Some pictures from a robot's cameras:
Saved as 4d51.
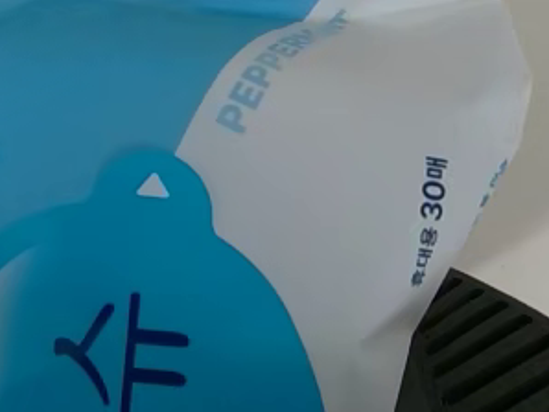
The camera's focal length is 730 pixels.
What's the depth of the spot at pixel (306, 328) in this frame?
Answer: about 7.7 cm
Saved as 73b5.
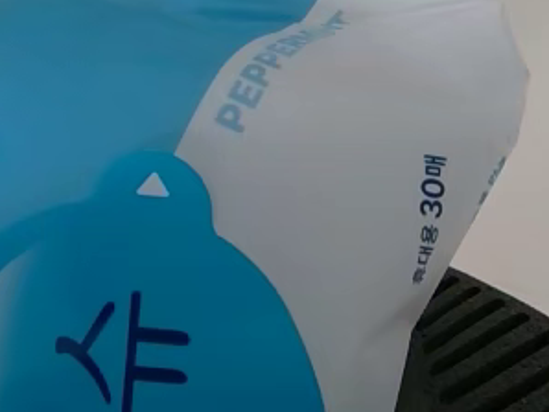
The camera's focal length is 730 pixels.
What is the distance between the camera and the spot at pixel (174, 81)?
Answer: about 7.4 cm
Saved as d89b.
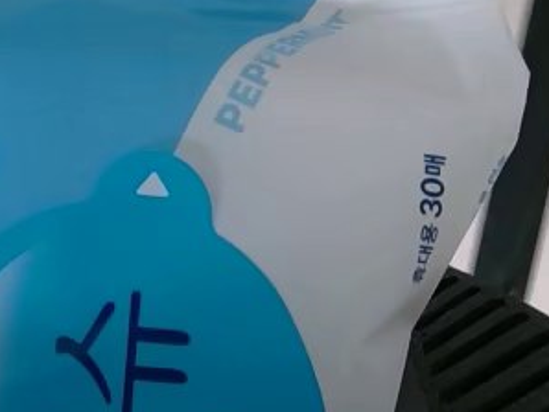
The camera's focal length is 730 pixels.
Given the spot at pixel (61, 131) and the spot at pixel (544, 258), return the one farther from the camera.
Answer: the spot at pixel (544, 258)
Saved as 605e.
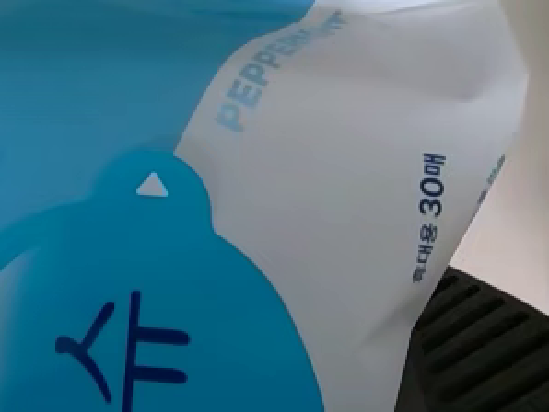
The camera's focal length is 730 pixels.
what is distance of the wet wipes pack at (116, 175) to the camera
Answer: about 7.2 cm
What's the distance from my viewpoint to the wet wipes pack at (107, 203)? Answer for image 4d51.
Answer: about 7.1 cm
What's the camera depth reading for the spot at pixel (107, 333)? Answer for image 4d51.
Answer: about 7.1 cm
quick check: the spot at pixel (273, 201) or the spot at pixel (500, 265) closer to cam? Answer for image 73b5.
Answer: the spot at pixel (273, 201)
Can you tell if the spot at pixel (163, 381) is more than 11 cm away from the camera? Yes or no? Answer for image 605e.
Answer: no
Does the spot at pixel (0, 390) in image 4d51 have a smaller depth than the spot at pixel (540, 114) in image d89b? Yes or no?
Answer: yes
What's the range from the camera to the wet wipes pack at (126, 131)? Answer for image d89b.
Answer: about 7.4 cm
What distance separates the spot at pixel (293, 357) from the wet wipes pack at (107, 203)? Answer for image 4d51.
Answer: about 2.5 cm
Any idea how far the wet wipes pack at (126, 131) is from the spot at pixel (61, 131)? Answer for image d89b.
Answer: about 0.7 cm
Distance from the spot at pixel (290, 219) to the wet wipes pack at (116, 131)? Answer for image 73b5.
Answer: about 2.0 cm
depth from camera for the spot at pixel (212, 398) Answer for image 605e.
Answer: about 7.4 cm
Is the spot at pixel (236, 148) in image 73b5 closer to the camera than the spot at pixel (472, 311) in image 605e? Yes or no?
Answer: yes
